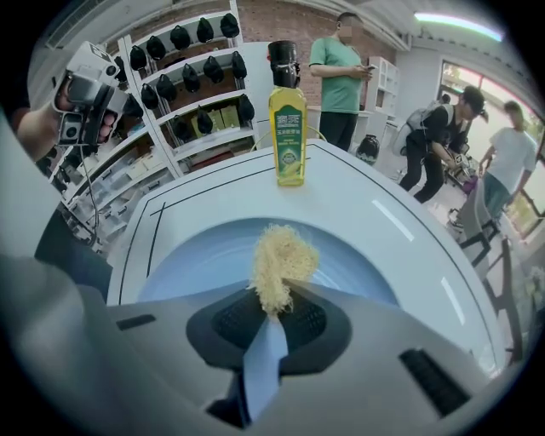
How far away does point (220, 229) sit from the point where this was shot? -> Approximately 14.4cm
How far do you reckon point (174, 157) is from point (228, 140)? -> Approximately 62.6cm
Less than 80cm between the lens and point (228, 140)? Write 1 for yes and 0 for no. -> 0
